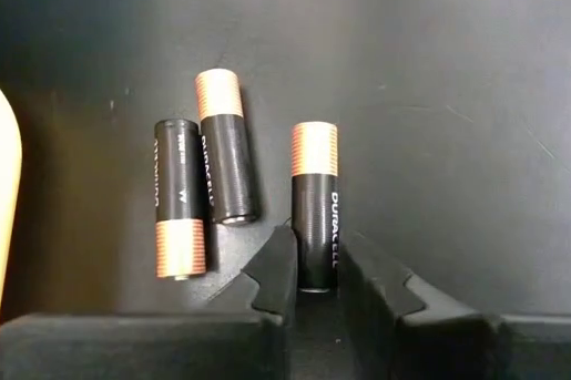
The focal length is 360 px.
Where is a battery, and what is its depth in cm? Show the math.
Pixel: (314, 146)
Edge pixels: (315, 122), (315, 291)
Size in the image = 291 - 122 = 169 px
Real size ~ 4.7 cm
Depth = focal length * real size / size in the image = 360 * 4.7 / 169 = 10.0 cm
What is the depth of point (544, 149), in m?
0.11
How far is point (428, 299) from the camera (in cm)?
6.3
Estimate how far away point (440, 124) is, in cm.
11.2
